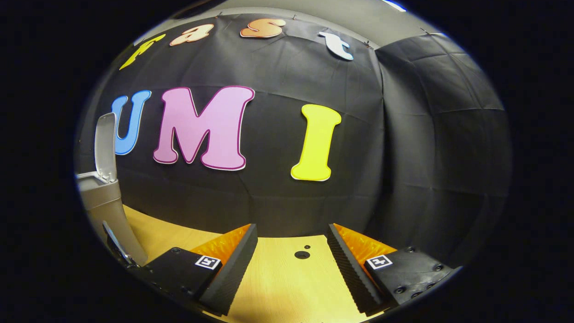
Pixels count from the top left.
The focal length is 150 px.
Taking depth into account, what's the distance between the spot at pixel (x=287, y=159) and the spot at pixel (x=333, y=111)? Use inches. -> 10.2 inches.
Depth estimate for the spot at pixel (x=333, y=111), please. Use inches. -> 19.4 inches.
Need to know the nearer one: the spot at pixel (x=346, y=84) or the spot at pixel (x=192, y=78). -> The spot at pixel (x=192, y=78).
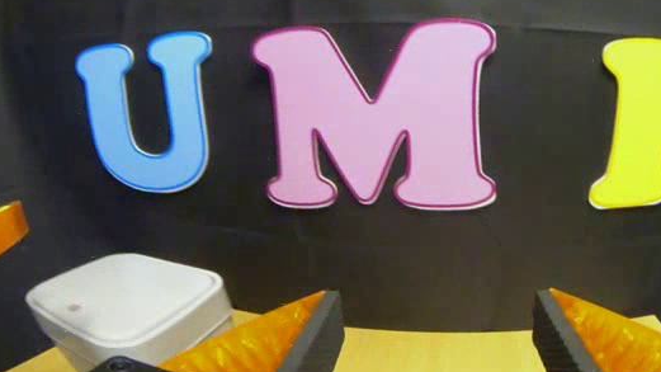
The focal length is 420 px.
Taking depth into account, what's the distance between the spot at pixel (x=634, y=272) and the spot at pixel (x=571, y=245)? Use inches. -> 6.3 inches.
Depth estimate for the spot at pixel (x=270, y=75), please. Use inches. -> 22.1 inches.
Need to know the nearer one: the spot at pixel (x=171, y=265) or the spot at pixel (x=287, y=211). -> The spot at pixel (x=171, y=265).
